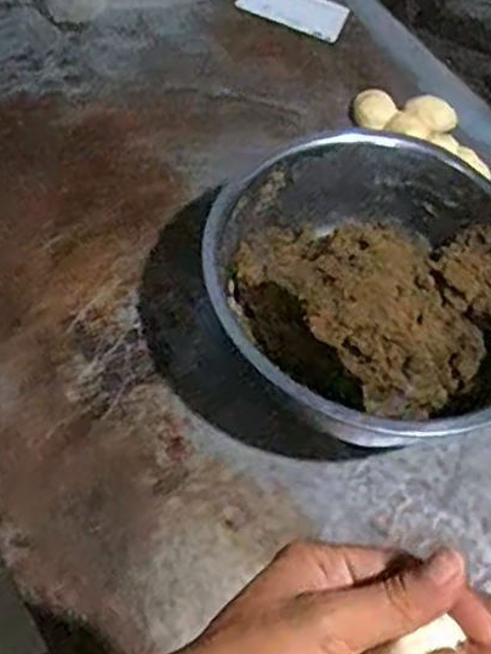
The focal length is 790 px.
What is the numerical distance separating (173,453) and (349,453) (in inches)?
6.81

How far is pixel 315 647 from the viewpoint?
0.313 m

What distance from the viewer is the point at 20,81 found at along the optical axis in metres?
1.008

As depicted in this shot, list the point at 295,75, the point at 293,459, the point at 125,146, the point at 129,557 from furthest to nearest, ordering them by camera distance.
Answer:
the point at 295,75 → the point at 125,146 → the point at 293,459 → the point at 129,557

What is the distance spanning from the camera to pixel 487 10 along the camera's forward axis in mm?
1741

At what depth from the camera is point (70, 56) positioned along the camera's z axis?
1.028 m

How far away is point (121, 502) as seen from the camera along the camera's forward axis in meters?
0.745

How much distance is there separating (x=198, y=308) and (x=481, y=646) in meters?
0.559

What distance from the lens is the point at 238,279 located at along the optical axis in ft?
2.753

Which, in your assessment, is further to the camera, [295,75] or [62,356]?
[295,75]

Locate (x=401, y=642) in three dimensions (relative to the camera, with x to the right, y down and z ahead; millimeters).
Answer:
(61, 124, 322)

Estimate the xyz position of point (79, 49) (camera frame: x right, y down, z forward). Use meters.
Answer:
(-0.221, -0.369, 1.030)

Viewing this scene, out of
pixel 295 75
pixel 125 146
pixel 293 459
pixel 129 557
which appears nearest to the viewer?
pixel 129 557

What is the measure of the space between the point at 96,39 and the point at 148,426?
545 millimetres

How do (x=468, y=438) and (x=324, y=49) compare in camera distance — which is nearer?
(x=468, y=438)

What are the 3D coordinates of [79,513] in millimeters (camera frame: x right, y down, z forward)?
(-152, 170, 735)

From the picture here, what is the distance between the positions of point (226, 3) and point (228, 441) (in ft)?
2.084

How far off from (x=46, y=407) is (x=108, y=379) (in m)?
0.067

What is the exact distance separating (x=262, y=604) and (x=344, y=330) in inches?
16.77

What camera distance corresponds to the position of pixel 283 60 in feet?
3.557

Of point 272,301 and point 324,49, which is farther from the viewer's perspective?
point 324,49

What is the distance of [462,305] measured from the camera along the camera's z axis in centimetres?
81.9

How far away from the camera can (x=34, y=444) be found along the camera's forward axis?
766mm
